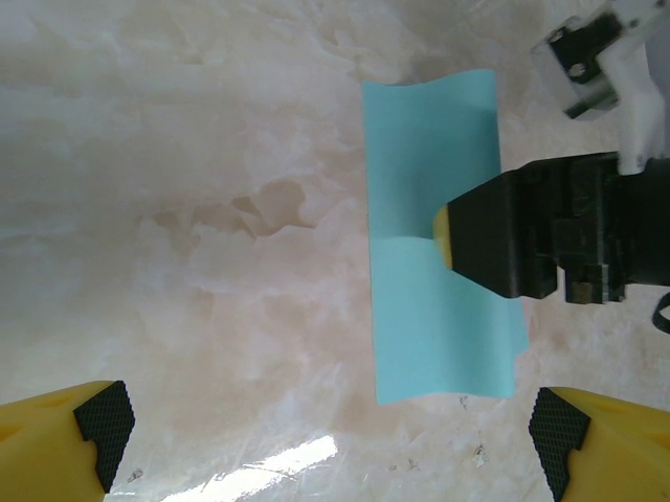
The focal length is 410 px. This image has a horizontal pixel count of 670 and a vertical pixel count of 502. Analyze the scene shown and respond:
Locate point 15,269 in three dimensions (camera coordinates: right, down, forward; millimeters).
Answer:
(-111, 5, 144)

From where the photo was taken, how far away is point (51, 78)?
15.6cm

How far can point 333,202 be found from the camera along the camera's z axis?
226 millimetres

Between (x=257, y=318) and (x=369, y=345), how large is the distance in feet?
0.230

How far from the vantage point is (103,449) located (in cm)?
8.5

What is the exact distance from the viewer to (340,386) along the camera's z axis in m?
0.217

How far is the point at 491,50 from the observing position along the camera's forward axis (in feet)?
1.086

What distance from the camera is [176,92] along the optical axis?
183mm

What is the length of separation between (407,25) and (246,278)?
20.7 cm

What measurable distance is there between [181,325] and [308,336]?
6.3 centimetres

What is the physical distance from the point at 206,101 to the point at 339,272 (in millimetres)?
107

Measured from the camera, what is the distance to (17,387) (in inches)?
5.55

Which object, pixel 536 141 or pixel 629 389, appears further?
pixel 629 389

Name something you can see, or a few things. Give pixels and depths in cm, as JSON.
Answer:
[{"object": "sheet", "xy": [428, 325], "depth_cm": 25.8}]

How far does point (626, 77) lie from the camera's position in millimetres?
161

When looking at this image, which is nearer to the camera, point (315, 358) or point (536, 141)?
point (315, 358)

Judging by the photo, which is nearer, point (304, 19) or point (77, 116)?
point (77, 116)

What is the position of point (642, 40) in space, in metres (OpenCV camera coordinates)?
(0.128, -0.087, 0.166)
